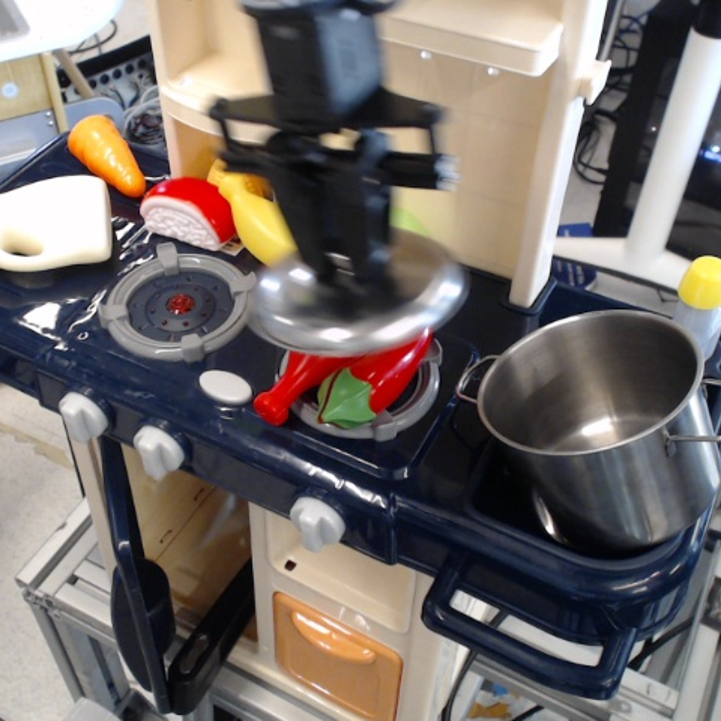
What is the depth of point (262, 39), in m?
0.332
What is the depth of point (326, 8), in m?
0.313
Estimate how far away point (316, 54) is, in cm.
32.5
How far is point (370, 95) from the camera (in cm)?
35.5
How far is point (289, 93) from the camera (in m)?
0.341
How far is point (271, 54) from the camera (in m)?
0.334
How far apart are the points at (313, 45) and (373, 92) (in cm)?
4.1
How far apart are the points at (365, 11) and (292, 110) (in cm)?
4.6
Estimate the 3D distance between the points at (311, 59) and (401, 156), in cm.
5.0
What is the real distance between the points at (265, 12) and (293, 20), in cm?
1.1
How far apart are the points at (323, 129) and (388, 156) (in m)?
0.027
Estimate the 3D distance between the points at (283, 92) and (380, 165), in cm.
4.6
